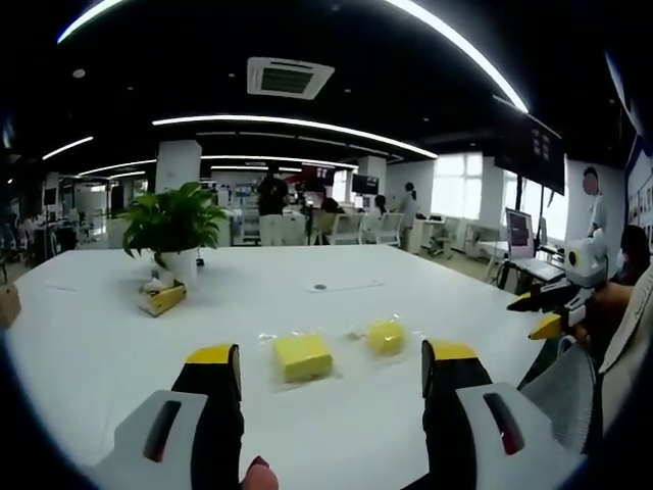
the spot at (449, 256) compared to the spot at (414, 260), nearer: the spot at (414, 260)
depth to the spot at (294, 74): 1.87 metres
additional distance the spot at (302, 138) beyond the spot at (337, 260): 4.12 metres
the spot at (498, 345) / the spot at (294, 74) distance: 2.78 metres
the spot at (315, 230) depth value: 3.51 metres
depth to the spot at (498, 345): 0.36 metres
